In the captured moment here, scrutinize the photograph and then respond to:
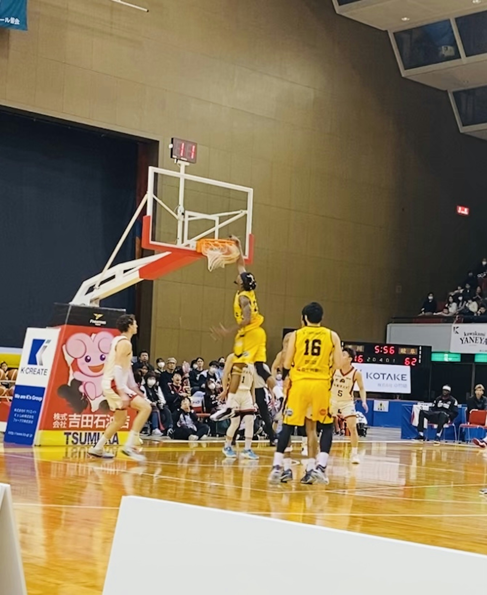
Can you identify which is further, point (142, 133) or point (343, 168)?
point (343, 168)

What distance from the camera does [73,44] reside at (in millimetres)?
22844

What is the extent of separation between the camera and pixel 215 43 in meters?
25.6

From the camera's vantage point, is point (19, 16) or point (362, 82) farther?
point (362, 82)

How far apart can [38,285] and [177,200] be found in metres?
3.90

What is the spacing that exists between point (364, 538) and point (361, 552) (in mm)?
41

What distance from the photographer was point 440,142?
31.8m

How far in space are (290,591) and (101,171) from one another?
22.5 metres

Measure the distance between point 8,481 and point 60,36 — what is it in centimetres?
1535

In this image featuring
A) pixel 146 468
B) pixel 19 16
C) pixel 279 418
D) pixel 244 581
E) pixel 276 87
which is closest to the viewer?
pixel 244 581

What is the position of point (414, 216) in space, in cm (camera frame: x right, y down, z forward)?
(535, -254, 3106)

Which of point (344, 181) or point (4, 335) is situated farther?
point (344, 181)

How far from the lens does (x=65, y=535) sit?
6.50m

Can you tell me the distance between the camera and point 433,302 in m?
30.0

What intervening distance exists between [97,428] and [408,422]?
1100 centimetres

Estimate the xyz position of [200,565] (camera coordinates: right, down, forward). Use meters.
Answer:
(-0.13, 0.82, 3.02)

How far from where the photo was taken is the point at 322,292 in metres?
28.5

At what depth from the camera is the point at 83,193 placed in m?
24.2

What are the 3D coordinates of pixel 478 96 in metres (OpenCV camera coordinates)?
(7.51, -6.42, 31.66)

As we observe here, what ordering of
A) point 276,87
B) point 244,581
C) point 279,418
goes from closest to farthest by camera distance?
1. point 244,581
2. point 279,418
3. point 276,87

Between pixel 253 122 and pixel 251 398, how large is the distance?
14967 millimetres

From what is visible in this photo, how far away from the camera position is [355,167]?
95.7 ft

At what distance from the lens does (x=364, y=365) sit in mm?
26922
